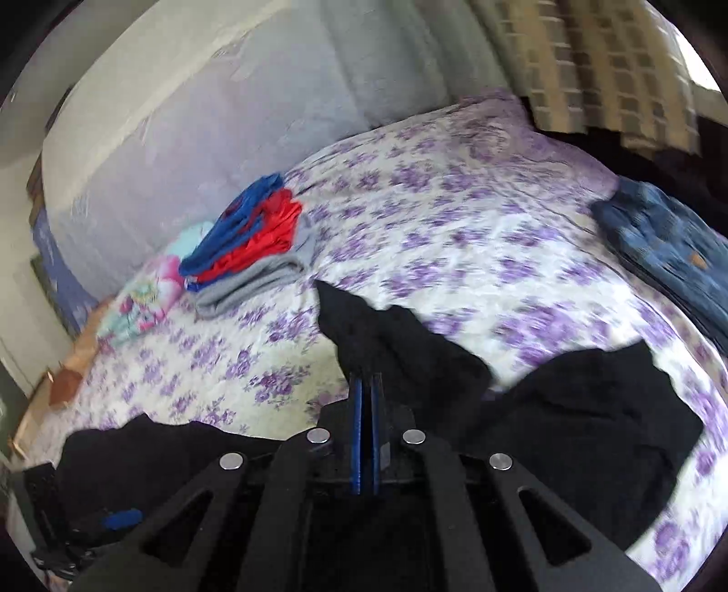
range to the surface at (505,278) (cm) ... 25
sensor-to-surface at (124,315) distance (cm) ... 55
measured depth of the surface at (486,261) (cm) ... 28
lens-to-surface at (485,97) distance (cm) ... 55
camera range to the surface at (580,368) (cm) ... 13
